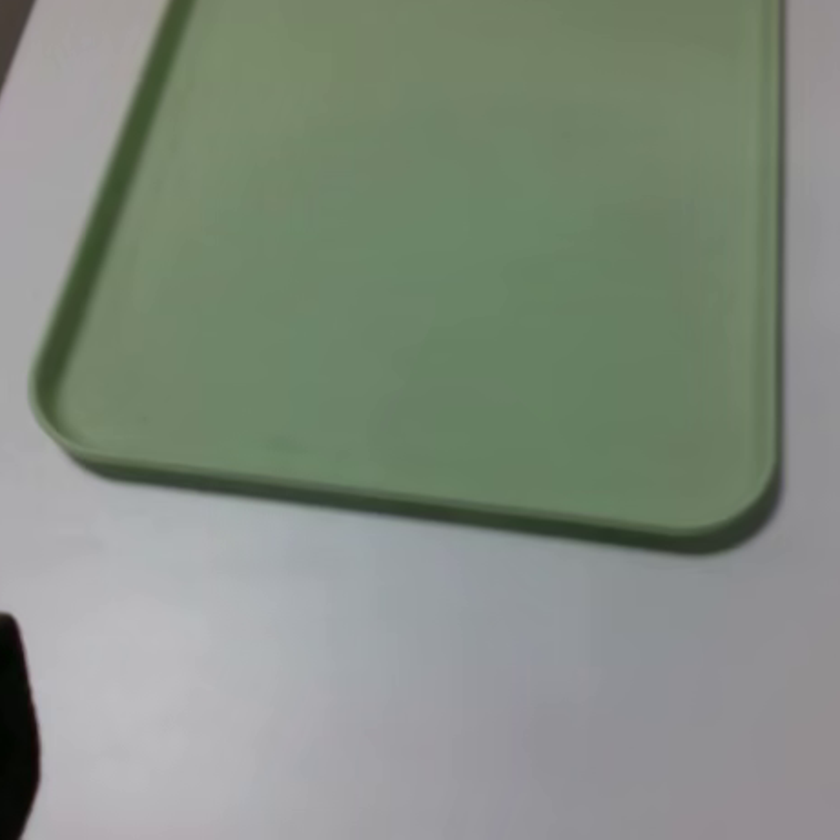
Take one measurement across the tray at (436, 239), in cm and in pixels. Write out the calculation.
Physical size ≈ 27.2 cm
Edge pixels: (80, 252), (776, 258)
Size in the image = √((776 - 80)² + (258 - 252)²) = 696 px
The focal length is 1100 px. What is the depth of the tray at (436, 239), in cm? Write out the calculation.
Distance from the camera = focal length · physical size / size in the image = 1100 · 27.2 / 696 = 43.0 cm
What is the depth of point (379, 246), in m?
0.44
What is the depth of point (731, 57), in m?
0.49
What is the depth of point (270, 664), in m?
0.36
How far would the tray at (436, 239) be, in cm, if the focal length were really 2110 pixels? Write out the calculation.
Distance from the camera = focal length · physical size / size in the image = 2110 · 27.2 / 696 = 82.5 cm
